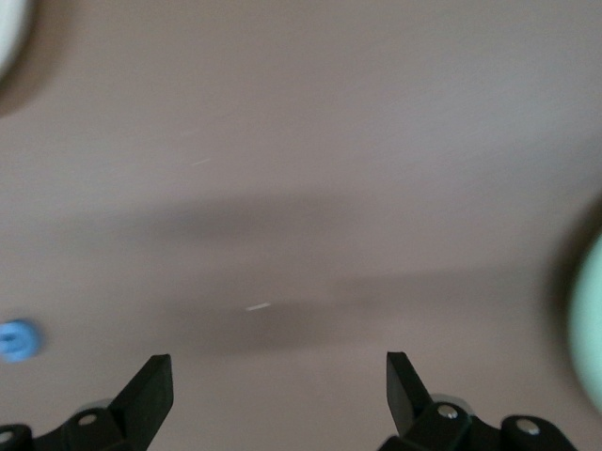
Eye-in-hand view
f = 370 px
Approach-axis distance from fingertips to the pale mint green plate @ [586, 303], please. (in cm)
about 6.1 cm
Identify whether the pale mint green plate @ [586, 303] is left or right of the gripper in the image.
right
